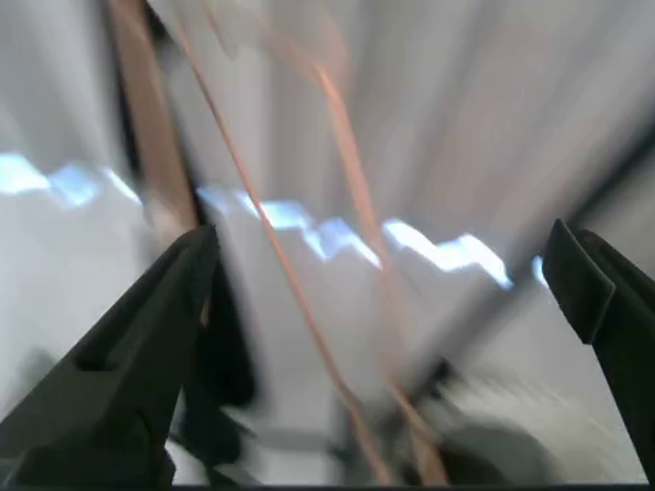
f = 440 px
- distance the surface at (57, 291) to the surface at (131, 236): 22.8 cm
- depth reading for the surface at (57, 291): 116.3 cm
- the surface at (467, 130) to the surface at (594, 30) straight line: 27.1 cm
